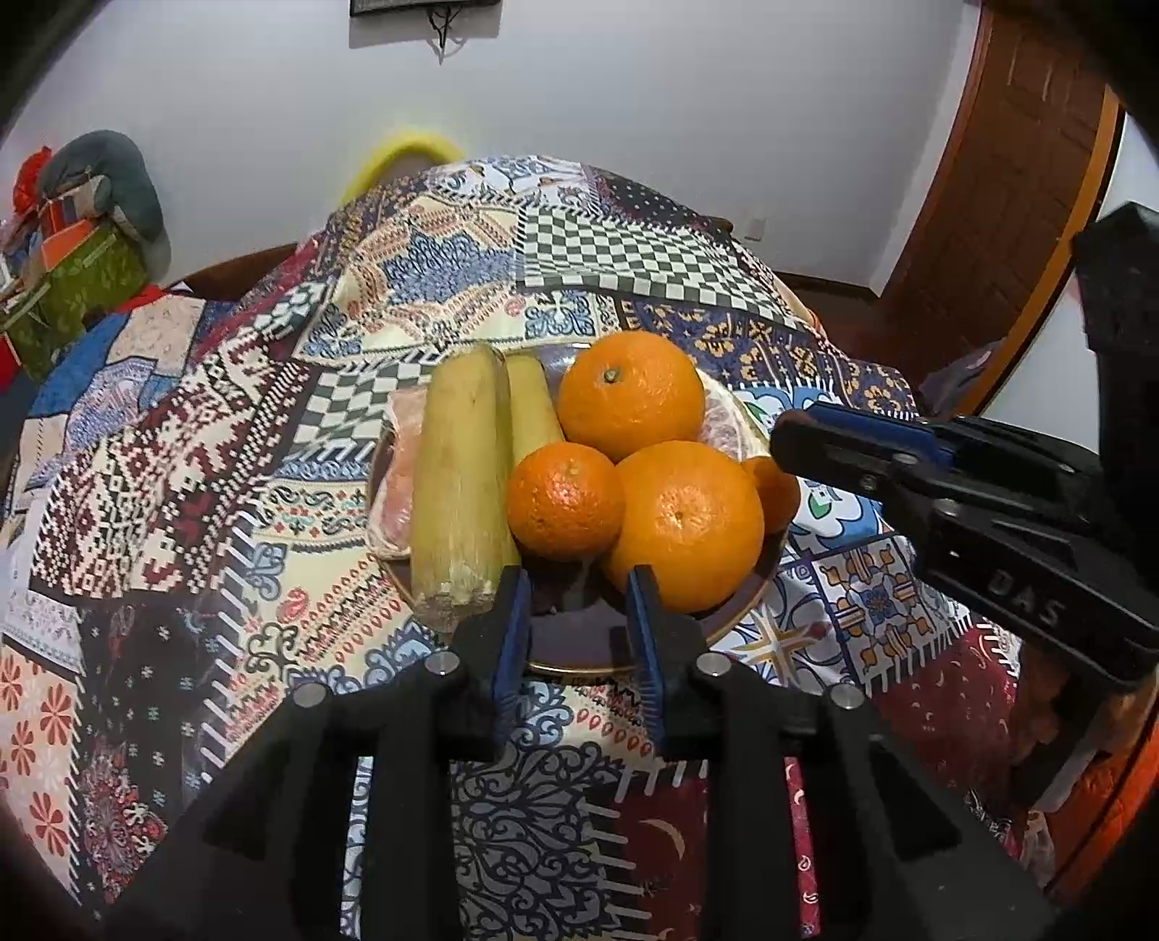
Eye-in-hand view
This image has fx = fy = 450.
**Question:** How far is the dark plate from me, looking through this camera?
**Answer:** Roughly 0.137 m.

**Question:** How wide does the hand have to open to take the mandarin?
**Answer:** Roughly 0.037 m.

